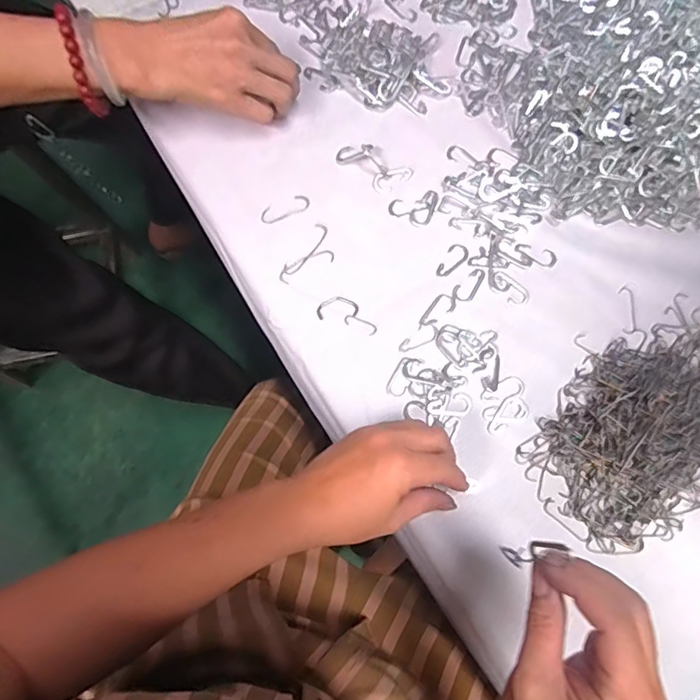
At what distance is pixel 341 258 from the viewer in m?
0.47

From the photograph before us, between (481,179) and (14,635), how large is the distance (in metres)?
0.47

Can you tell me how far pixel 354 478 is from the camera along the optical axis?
0.32 metres

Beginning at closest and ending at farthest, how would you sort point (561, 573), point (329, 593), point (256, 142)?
point (561, 573)
point (329, 593)
point (256, 142)

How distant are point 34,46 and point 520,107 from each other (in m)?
0.39

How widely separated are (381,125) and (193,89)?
6.42 inches

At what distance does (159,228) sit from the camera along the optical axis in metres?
1.19

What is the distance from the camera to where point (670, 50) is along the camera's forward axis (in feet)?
1.64

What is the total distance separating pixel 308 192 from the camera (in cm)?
49.6

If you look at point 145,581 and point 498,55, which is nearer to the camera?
point 145,581

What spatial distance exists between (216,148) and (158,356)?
1.620 ft

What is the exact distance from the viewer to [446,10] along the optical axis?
0.55 metres

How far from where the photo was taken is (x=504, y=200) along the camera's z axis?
475 mm

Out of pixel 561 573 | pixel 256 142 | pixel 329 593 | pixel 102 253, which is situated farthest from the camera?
pixel 102 253

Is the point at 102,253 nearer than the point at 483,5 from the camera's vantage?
No

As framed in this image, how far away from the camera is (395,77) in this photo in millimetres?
518

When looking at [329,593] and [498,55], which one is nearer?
[329,593]

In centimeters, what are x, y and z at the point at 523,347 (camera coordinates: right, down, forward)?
(14.7, 0.0, 43.6)

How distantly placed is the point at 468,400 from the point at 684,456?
17.1 cm

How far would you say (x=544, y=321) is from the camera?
1.455ft

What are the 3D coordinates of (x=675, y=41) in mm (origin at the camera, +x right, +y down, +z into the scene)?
(305, -284, 502)

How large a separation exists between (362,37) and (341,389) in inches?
13.18

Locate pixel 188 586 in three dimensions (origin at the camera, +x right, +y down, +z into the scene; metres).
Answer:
(-0.097, 0.144, 0.315)
